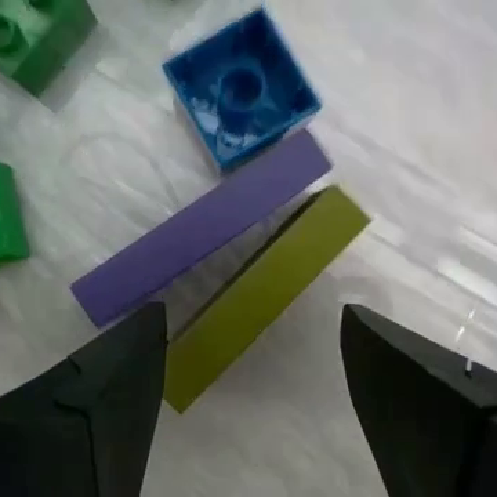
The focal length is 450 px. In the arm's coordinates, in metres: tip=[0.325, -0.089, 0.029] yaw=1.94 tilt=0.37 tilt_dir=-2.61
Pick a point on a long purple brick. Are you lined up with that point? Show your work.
Long purple brick: at (200, 229)
Where the gripper would land: (258, 317)
Offset right in the image ≈ -0.015 m
Offset up in the image ≈ 0.024 m
Image right, in the arm's axes = (cos(yaw), sin(yaw)) = (cos(1.94), sin(1.94)) = (-0.361, 0.933)
Image up, in the arm's axes = (-sin(yaw), cos(yaw)) = (-0.933, -0.361)
Move = offset right · image right + offset up · image up = -0.015 · (-0.361, 0.933) + 0.024 · (-0.933, -0.361) = (-0.017, -0.023) m
Target = tip + move = (0.325, -0.089) + (-0.017, -0.023) = (0.308, -0.112) m
Length of the move = √((-0.017)² + (-0.023)²) = 0.029 m
Lined up (within 0.02 m)? 0.029 ≥ 0.02, so no
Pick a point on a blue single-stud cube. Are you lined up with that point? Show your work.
Blue single-stud cube: at (240, 89)
Where the gripper would land: (258, 317)
Offset right in the image ≈ -0.005 m
Offset up in the image ≈ 0.065 m
Image right, in the arm's axes = (cos(yaw), sin(yaw)) = (cos(1.94), sin(1.94)) = (-0.361, 0.933)
Image up, in the arm's axes = (-sin(yaw), cos(yaw)) = (-0.933, -0.361)
Move = offset right · image right + offset up · image up = -0.005 · (-0.361, 0.933) + 0.065 · (-0.933, -0.361) = (-0.059, -0.028) m
Target = tip + move = (0.325, -0.089) + (-0.059, -0.028) = (0.266, -0.117) m
Length of the move = √((-0.059)² + (-0.028)²) = 0.065 m
Lined up (within 0.02 m)? 0.065 ≥ 0.02, so no
